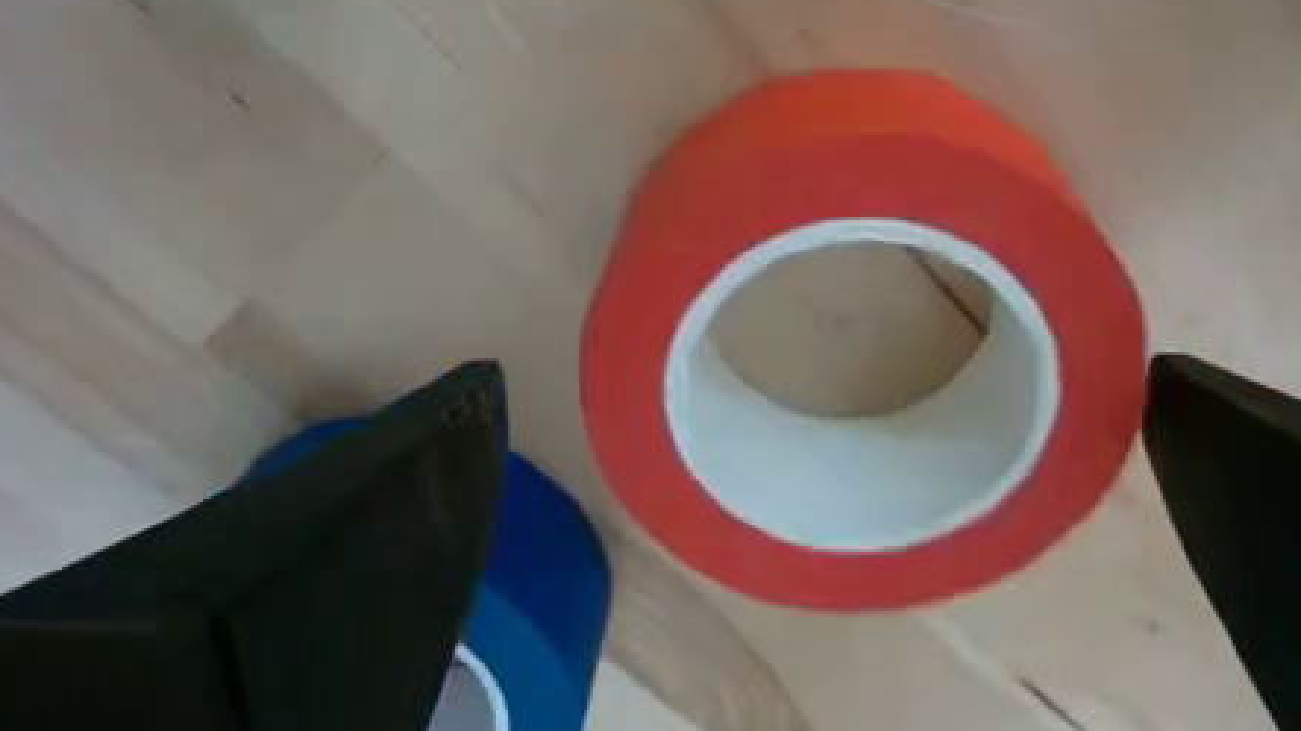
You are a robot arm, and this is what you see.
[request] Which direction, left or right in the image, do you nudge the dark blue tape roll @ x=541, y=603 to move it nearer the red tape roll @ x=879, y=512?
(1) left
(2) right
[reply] (2)
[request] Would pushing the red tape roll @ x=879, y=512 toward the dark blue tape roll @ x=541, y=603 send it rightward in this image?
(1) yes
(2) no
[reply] (2)
